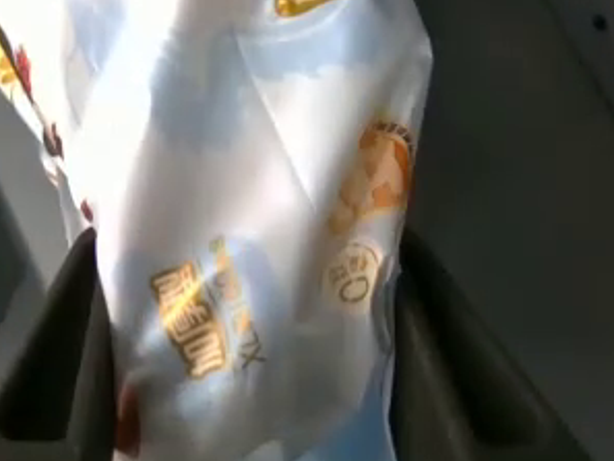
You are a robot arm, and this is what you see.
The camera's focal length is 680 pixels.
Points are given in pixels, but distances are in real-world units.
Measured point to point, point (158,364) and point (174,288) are 1.2 cm apart.
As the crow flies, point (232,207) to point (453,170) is 14.9 cm.
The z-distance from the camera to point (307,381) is 10.3 cm.
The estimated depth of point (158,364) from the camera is 9.7 cm.
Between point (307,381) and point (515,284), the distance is 14.8 cm.
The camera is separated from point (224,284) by 9.8 cm.
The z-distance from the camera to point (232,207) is 9.8 cm.
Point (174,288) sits 9.7 cm from the camera.
